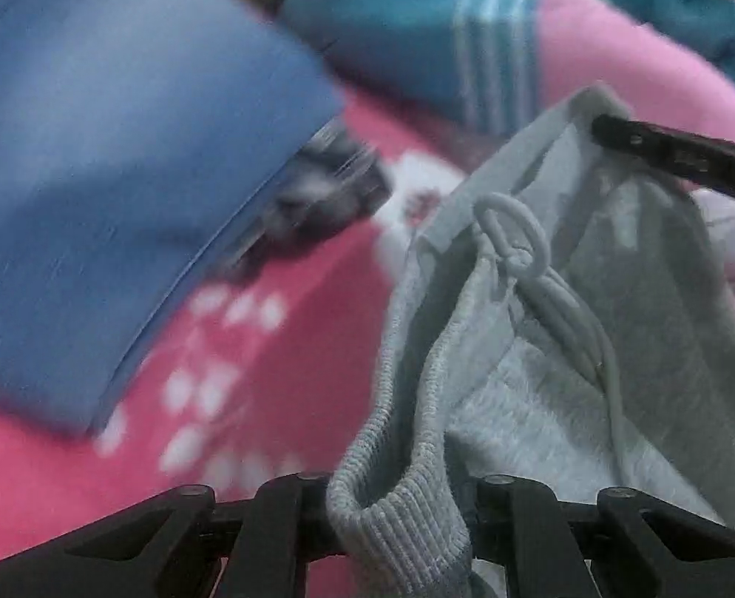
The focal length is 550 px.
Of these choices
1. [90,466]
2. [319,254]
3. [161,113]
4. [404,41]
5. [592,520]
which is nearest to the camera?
[592,520]

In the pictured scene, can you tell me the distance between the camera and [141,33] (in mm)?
211

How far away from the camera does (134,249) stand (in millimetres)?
186

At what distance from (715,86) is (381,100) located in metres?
0.344

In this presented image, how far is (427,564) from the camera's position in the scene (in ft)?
0.305

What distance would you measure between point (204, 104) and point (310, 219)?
83 millimetres

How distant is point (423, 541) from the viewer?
93mm

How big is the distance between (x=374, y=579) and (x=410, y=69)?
48.5cm

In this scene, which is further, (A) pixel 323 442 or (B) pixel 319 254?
(B) pixel 319 254

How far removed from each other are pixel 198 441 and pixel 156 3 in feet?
0.639

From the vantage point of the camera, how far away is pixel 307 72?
260mm

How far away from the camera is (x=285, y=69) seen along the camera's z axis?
0.829ft

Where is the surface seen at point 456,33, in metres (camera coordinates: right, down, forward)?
(0.075, -0.239, 0.452)

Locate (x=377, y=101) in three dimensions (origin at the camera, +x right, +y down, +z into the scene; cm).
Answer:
(0.8, -20.1, 54.1)

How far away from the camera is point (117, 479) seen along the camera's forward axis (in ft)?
0.528

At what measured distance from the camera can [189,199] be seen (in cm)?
20.4

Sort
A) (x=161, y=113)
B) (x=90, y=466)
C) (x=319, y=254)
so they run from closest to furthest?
(x=90, y=466) → (x=161, y=113) → (x=319, y=254)

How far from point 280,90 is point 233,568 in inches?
8.71

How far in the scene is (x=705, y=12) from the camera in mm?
511

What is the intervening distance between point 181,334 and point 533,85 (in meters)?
0.393

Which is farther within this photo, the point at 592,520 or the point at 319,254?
the point at 319,254

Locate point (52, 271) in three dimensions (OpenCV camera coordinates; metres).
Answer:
(-0.106, -0.010, 0.164)

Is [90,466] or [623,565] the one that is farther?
[90,466]
